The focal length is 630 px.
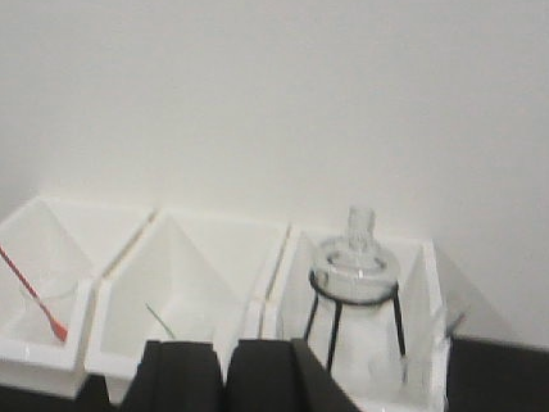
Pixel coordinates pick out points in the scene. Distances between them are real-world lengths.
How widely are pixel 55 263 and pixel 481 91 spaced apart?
515 mm

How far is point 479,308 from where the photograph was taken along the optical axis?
0.733 m

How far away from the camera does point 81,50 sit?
689 millimetres

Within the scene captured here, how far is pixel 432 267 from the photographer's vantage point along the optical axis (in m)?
0.658

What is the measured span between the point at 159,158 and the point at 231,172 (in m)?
0.086

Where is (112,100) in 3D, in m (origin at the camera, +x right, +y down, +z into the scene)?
(-0.183, -0.119, 0.706)

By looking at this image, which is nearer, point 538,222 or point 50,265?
point 538,222

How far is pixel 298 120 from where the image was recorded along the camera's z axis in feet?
2.239

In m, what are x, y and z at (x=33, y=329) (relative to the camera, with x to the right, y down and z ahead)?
(-0.266, 0.137, 0.681)

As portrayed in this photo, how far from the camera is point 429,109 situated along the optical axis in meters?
0.658

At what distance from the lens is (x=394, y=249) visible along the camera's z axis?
711 millimetres

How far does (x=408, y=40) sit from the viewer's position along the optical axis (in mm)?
636

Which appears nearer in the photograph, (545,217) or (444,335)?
(444,335)

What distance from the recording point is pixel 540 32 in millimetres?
616

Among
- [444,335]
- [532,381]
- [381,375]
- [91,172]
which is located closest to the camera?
[444,335]

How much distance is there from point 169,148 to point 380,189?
0.787ft

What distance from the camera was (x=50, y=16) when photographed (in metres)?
0.679

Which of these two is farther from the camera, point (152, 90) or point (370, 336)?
point (152, 90)

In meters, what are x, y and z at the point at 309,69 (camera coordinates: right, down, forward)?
(0.036, -0.140, 0.660)

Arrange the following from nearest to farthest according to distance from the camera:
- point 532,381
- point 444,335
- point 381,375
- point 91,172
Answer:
point 444,335 → point 381,375 → point 532,381 → point 91,172

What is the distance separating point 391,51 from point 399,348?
291 mm

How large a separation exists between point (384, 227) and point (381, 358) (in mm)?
157

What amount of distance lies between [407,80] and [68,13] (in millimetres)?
365
